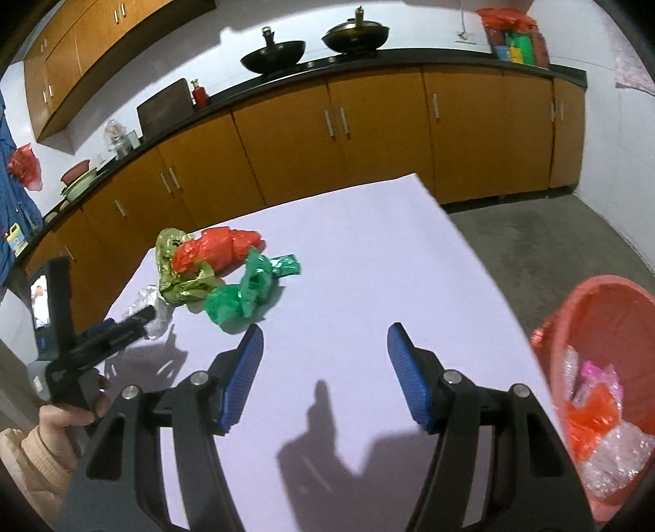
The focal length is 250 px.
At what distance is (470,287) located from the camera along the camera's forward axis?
20.2 cm

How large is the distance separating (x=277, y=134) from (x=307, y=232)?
28.65 inches

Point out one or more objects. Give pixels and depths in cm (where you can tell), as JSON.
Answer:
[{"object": "red plastic basket", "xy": [606, 303]}, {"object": "clear bag", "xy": [150, 297]}, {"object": "green bag", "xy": [246, 295], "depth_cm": 23.9}]

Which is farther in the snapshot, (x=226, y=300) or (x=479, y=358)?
(x=226, y=300)

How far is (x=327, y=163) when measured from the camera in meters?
0.966

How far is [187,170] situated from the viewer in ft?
3.066

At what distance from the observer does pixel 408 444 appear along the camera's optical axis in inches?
5.14

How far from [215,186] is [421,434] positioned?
1130mm

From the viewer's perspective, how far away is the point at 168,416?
0.058 metres

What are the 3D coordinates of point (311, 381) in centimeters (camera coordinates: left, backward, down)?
(1.2, -18.8, 9.3)

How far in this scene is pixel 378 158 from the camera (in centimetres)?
95.5

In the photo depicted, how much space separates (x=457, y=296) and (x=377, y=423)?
12.9cm

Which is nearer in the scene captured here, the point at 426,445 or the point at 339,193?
the point at 426,445

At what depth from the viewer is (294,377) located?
19.4 cm

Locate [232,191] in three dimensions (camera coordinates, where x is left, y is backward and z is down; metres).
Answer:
(0.412, -1.022, -0.332)

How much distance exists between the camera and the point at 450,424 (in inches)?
2.07

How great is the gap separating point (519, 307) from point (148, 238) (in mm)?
1766

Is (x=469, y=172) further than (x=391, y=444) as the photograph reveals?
Yes
